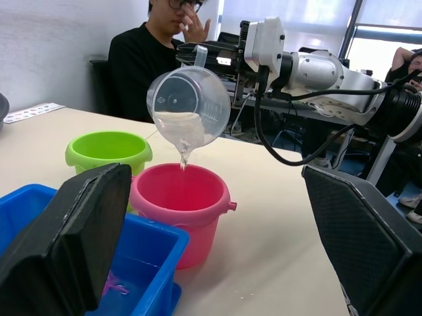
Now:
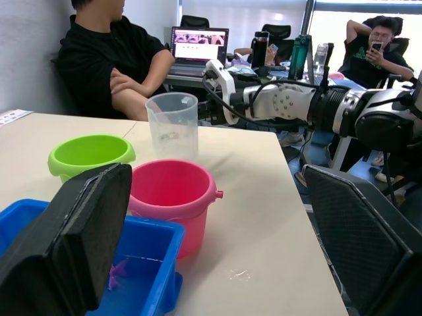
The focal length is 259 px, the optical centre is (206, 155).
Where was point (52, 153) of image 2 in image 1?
[70, 144]
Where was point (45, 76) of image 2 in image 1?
[81, 74]
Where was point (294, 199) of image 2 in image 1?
[313, 224]
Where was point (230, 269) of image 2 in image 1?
[234, 289]
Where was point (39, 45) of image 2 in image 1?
[80, 46]
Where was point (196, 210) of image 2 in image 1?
[205, 219]
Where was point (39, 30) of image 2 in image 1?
[83, 32]
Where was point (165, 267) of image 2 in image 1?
[162, 275]
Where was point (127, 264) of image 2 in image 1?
[126, 266]
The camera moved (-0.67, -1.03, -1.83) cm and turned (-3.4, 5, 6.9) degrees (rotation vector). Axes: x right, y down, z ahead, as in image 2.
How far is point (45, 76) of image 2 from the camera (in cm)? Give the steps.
In image 1: (81, 74)
Lens distortion: small
Corrected for the turn = (81, 74) rotated by (3.4, -5, -6.9) degrees = (38, 71)
Disparity in x = 38 - 45 = -7 px, too small to triangulate
Depth ≈ 90.2 cm
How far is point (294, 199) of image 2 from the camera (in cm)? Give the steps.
In image 1: (313, 224)
Lens distortion: small
Corrected for the turn = (313, 224) rotated by (3.4, -5, -6.9) degrees = (293, 195)
Disparity in y = 195 - 199 = -4 px, too small to triangulate
Depth ≈ 46.2 cm
